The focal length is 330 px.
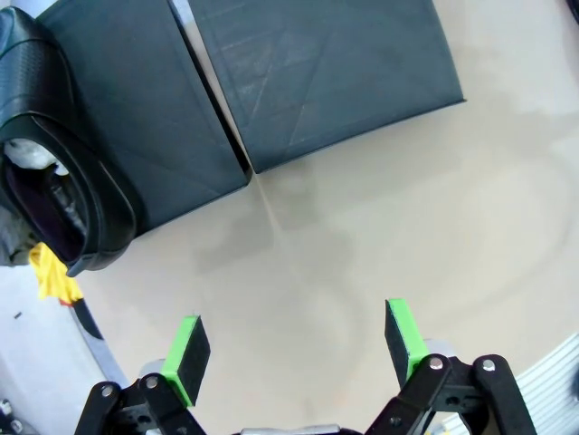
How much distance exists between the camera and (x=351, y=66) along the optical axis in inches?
10.11

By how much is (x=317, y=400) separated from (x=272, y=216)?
9.04 inches

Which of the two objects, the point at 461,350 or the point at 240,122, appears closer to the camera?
the point at 240,122

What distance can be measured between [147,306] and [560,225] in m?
0.546

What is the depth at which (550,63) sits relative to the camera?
1.061ft

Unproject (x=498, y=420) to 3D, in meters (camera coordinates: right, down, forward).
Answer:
(0.056, 0.054, 0.065)

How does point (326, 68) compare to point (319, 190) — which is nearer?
point (326, 68)

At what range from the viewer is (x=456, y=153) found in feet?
1.103

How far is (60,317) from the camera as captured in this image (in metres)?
1.299

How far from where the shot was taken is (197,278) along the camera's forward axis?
346mm

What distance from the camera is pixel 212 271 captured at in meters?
0.346

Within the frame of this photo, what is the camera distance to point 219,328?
35.1 cm

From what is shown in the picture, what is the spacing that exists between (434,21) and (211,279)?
13.73 inches

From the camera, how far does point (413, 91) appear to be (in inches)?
10.50

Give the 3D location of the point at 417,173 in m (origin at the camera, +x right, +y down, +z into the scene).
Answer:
(0.139, -0.053, 0.338)

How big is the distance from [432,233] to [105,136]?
34.6 cm

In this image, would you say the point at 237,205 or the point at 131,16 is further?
the point at 237,205
